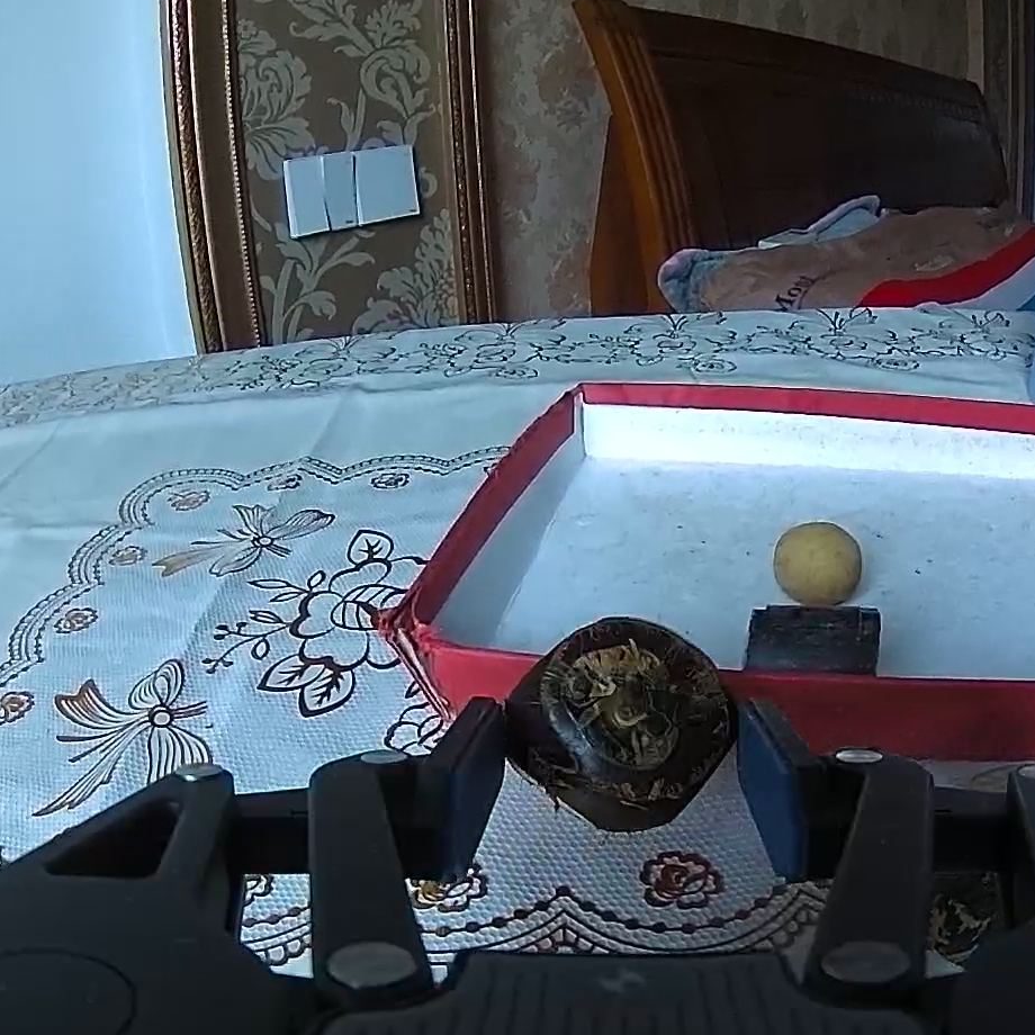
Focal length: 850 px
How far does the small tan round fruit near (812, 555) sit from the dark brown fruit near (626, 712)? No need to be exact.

13 centimeters

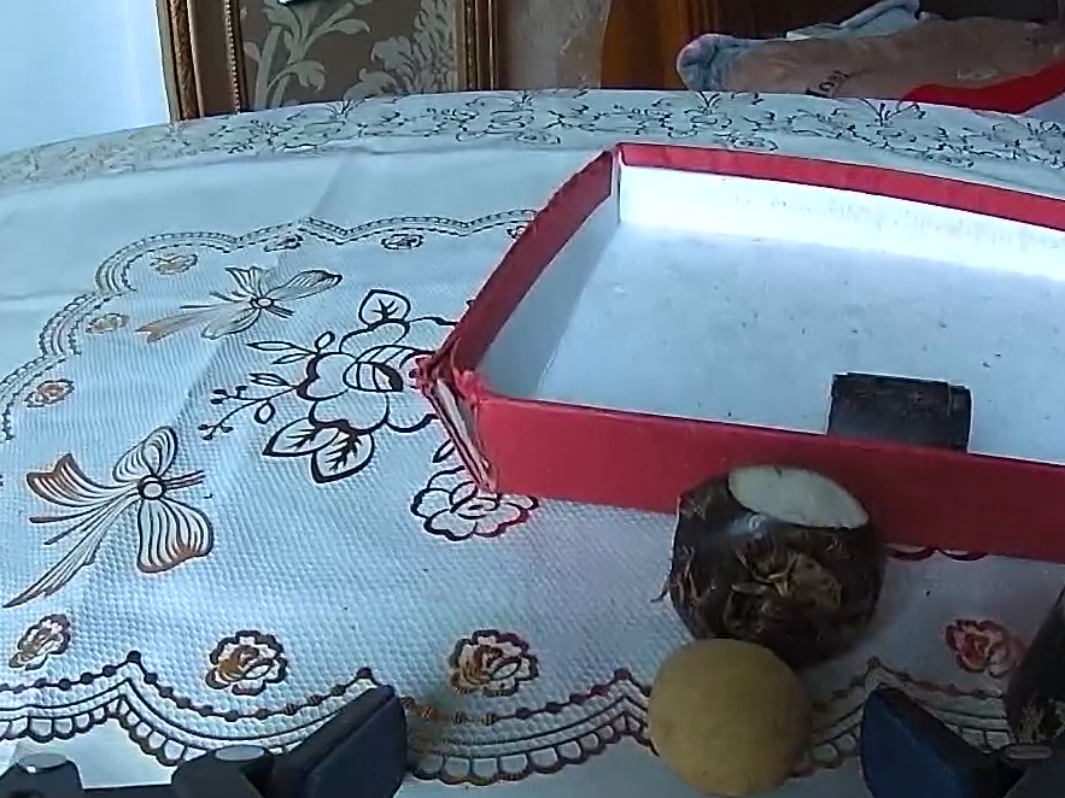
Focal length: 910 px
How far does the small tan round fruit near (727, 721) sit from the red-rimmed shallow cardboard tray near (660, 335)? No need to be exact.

17 centimeters

